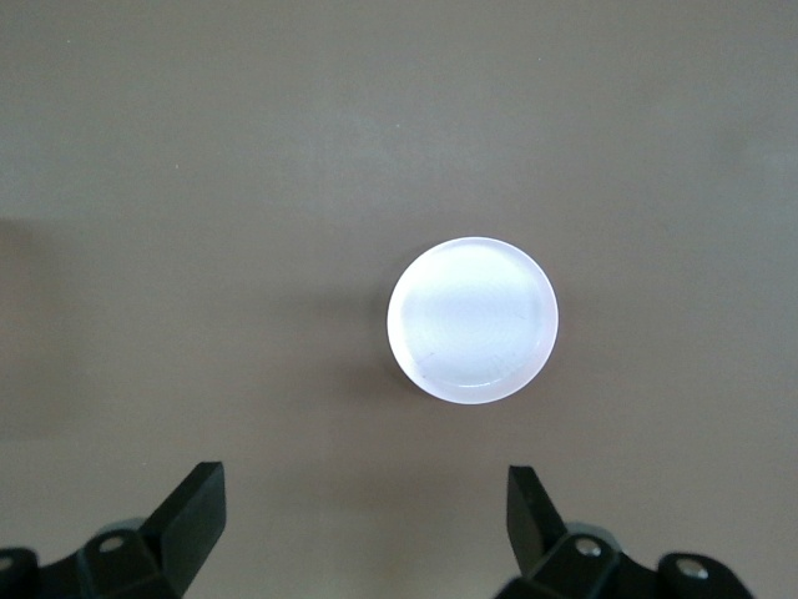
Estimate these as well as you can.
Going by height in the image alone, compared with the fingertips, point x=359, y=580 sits lower.
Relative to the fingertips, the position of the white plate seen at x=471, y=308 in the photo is higher.
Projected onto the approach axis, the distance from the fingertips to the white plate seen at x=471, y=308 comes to 0.376 m.
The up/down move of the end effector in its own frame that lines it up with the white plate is 0.008 m up.
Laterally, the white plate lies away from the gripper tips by 0.092 m right.
